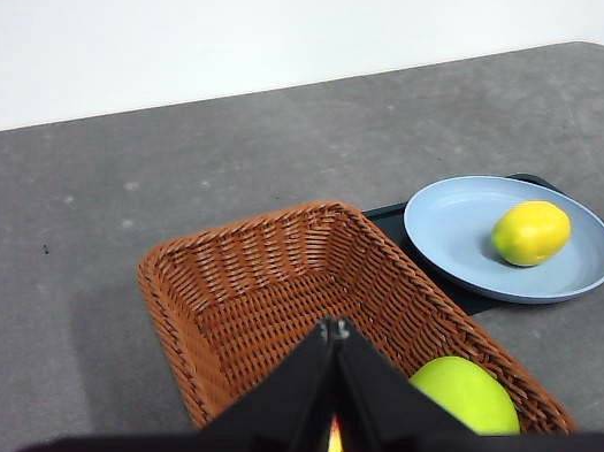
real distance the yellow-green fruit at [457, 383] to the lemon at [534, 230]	221mm
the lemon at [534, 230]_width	68mm
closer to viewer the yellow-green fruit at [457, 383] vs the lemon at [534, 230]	the yellow-green fruit
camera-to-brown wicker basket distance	450mm
